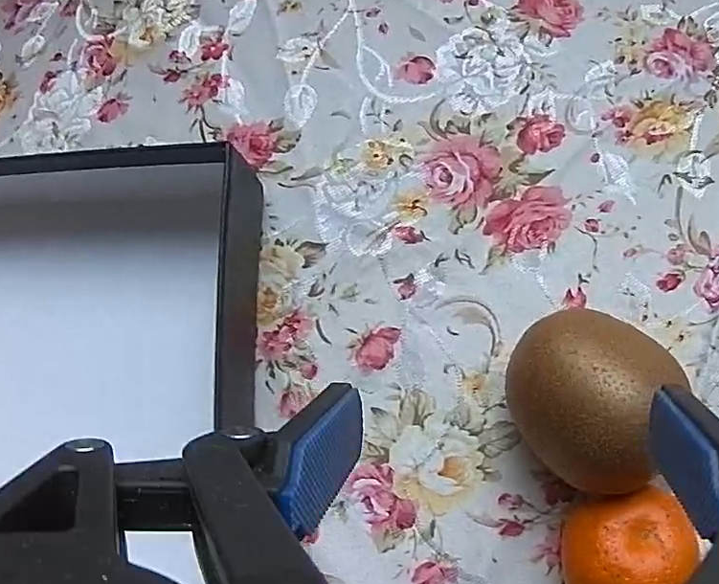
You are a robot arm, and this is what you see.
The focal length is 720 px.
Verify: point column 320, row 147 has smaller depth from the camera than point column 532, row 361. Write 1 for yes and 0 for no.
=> 0
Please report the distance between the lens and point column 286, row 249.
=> 10.2 inches
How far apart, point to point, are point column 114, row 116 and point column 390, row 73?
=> 4.7 inches
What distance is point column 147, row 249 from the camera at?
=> 10.5 inches
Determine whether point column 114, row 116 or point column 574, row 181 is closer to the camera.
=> point column 574, row 181
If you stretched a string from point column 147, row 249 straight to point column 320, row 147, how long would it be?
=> 3.0 inches
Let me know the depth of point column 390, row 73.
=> 10.5 inches
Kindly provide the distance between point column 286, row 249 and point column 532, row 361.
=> 4.1 inches
